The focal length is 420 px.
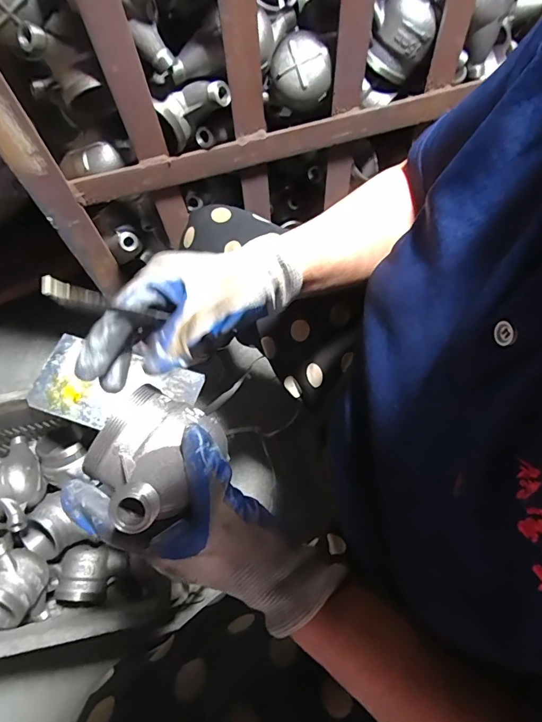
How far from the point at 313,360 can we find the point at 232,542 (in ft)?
0.895

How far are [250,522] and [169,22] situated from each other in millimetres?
521

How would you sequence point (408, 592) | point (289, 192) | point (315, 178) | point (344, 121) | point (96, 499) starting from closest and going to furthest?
point (408, 592) < point (96, 499) < point (344, 121) < point (315, 178) < point (289, 192)

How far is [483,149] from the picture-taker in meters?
0.236

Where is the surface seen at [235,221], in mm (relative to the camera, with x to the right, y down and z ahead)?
(-44, -171, 514)

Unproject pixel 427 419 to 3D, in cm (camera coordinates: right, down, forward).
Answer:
(8.8, 3.3, 23.6)

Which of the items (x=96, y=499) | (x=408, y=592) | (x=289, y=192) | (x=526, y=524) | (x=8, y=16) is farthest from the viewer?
(x=289, y=192)

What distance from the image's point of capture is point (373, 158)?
2.249 ft

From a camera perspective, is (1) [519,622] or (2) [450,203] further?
(2) [450,203]

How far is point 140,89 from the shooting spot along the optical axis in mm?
480

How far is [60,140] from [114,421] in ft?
1.831

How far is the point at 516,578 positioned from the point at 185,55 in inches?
22.49

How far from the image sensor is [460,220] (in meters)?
0.248

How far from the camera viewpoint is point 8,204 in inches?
33.26

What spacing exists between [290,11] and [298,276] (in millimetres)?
384

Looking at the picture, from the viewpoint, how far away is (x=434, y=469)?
0.223 m

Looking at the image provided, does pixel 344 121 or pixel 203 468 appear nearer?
pixel 203 468

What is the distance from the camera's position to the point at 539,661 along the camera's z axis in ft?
0.578

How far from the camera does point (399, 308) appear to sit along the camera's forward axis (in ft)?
0.929

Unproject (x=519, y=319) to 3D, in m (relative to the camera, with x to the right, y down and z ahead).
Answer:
(0.108, -0.018, 0.184)

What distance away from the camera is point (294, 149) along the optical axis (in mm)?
580

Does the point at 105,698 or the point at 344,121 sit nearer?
the point at 105,698

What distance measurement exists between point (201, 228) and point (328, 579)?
1.354ft
